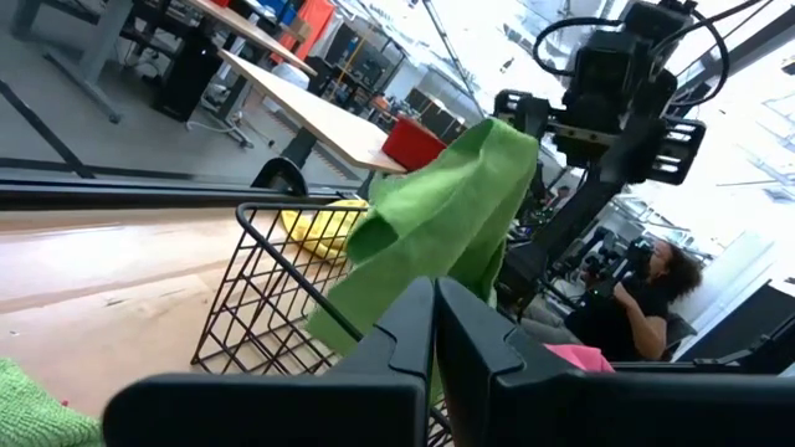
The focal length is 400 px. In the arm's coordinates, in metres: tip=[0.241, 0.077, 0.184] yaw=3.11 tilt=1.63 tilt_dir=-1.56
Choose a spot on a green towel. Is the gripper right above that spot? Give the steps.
Green towel: pixel (40, 424)
Going straight down, the gripper lands: below the picture
Gap right in the picture ≈ -0.081 m
Gap up in the picture ≈ 0.023 m
Picture right, in the arm's axes = (cos(yaw), sin(yaw)) = (cos(3.11), sin(3.11)) = (-1.000, 0.032)
Picture up, in the arm's axes = (-sin(yaw), cos(yaw)) = (-0.032, -1.000)
Move = gap right * picture right + gap up * picture up = -0.081 * (-1.000, 0.032) + 0.023 * (-0.032, -1.000) = (0.080, -0.026) m
Goal = tip + move = (0.241, 0.077) + (0.080, -0.026) = (0.321, 0.051) m
Distance to move = sqrt(0.080^2 + (-0.026)^2) = 0.084 m
Lined up (within 0.02 m)? 0.084 >= 0.02, so no
